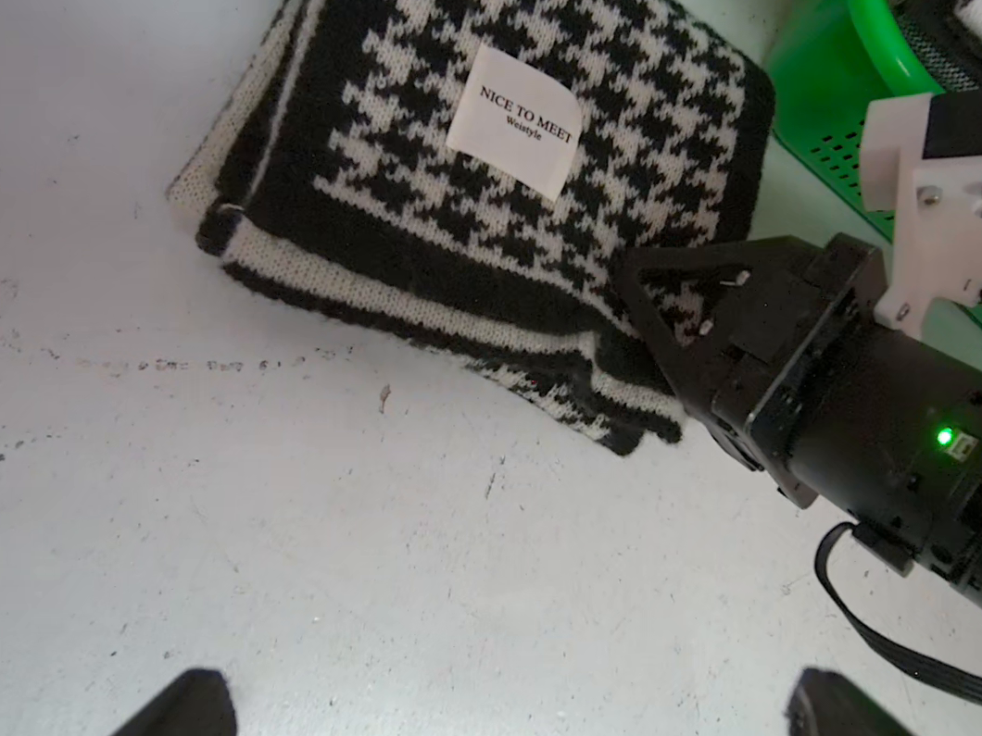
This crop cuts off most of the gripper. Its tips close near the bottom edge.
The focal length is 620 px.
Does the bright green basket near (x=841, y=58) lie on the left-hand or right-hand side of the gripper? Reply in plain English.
To grasp the bright green basket near (x=841, y=58), the jaws have to slide right.

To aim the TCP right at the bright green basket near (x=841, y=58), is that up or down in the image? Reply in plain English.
Judging by the wrist camera, the tool tip reaches alignment with the bright green basket near (x=841, y=58) by moving up.

